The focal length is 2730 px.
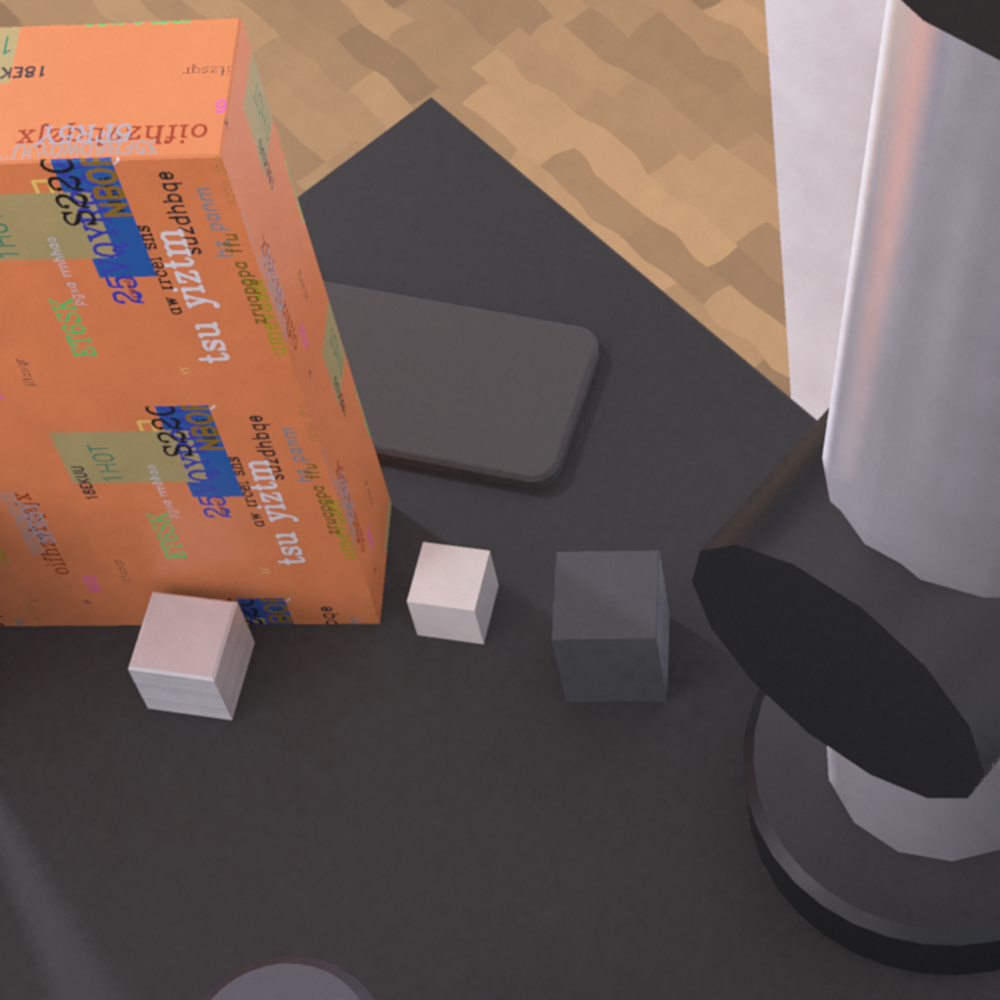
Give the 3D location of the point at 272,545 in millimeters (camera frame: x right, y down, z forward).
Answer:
(-84, 17, 1002)

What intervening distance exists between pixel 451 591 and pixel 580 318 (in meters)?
0.15

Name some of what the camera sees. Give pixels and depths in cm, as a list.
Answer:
- block (453, 593): 102.1 cm

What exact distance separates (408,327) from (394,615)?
0.425 ft

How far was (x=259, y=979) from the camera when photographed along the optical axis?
2.776 feet

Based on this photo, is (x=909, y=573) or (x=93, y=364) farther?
(x=93, y=364)

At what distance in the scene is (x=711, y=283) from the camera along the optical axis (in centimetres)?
217.6

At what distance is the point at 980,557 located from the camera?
2.453ft

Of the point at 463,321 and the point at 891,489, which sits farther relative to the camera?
the point at 463,321

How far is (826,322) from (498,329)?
0.46m

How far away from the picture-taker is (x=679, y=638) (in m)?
1.03

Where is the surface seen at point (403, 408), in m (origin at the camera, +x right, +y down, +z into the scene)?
(-0.039, -0.037, 1.090)

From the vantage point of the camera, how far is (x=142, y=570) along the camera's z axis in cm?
102.4

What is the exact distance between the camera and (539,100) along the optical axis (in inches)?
90.43

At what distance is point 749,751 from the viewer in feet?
3.16

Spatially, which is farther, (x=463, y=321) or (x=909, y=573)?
(x=463, y=321)

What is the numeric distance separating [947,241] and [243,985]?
35.5 centimetres

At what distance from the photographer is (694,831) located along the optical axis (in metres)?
0.99
